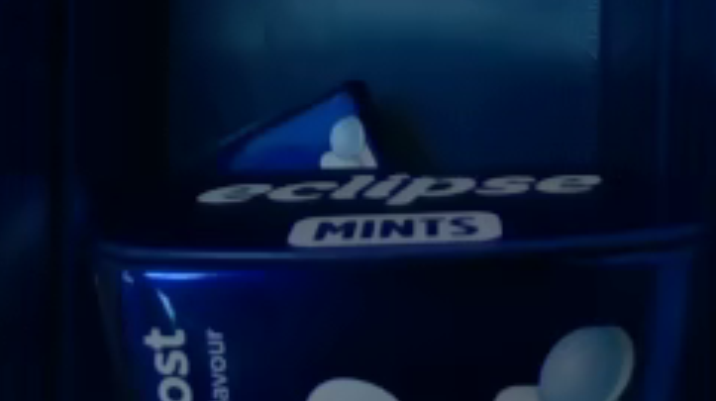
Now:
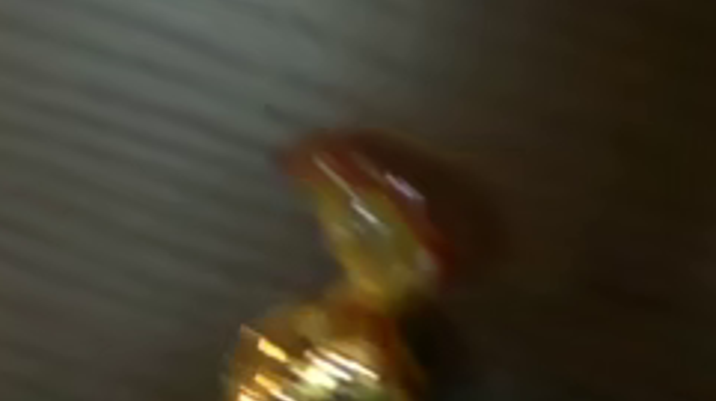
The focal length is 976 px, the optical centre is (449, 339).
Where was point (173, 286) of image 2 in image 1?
out of view
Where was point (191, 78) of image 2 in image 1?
out of view
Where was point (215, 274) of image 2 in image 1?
out of view
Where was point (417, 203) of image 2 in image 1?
out of view
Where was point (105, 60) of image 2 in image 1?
out of view
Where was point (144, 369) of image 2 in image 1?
out of view
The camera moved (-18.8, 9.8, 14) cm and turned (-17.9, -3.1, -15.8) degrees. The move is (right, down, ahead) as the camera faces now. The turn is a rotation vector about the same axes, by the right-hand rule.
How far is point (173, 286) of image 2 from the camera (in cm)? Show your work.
Same point in image 1: out of view, so can't triangulate
Depth ≈ 10.6 cm
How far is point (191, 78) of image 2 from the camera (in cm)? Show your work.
Same point in image 1: out of view, so can't triangulate
Depth ≈ 9.9 cm
